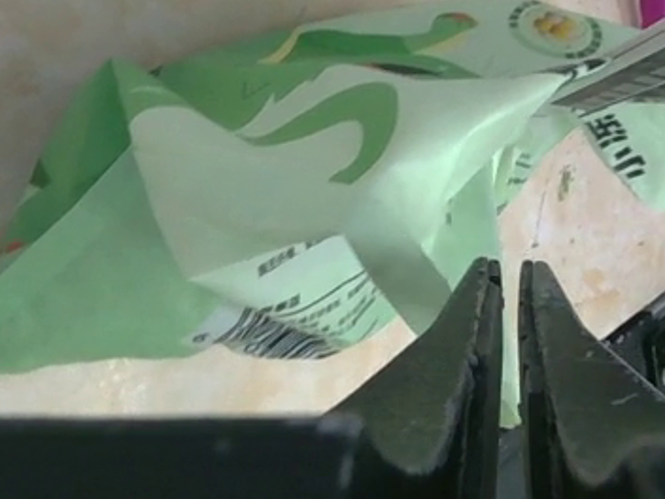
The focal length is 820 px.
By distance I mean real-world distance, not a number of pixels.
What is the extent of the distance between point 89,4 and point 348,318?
0.448 feet

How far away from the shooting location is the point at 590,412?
7.3 cm

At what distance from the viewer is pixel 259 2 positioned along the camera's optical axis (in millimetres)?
334

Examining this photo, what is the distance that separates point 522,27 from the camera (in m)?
0.30

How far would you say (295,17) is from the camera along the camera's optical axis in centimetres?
34.6

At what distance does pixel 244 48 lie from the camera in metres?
0.30

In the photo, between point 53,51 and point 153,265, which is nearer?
point 153,265

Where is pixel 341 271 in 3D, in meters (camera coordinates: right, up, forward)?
(0.004, -0.006, 0.253)

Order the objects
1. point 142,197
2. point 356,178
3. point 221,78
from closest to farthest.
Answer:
point 356,178 → point 142,197 → point 221,78

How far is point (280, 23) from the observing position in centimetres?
34.1

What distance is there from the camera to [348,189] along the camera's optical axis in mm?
169

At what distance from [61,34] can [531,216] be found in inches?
10.94

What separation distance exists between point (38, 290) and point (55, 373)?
47 millimetres

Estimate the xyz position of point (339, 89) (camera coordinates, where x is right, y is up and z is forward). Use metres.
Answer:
(0.002, 0.041, 0.210)

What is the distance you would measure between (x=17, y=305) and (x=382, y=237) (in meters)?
0.14

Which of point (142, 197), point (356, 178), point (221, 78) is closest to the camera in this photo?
point (356, 178)

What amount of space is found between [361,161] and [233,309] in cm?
10.6

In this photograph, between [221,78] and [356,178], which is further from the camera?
[221,78]

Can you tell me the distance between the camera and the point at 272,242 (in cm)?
19.3

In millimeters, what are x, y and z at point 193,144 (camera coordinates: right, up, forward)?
(-32, 26, 206)

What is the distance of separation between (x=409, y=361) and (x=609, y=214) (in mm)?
465

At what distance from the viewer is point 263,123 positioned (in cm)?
22.4
